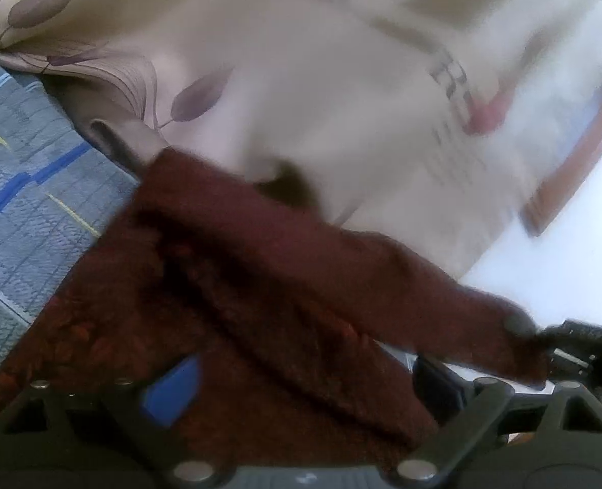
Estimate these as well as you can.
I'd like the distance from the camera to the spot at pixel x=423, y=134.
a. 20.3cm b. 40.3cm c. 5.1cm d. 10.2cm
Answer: b
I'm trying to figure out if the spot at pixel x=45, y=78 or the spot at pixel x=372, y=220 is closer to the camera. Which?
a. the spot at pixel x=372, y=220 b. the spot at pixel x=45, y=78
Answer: b
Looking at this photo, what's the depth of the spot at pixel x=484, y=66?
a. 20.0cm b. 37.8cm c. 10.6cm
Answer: b
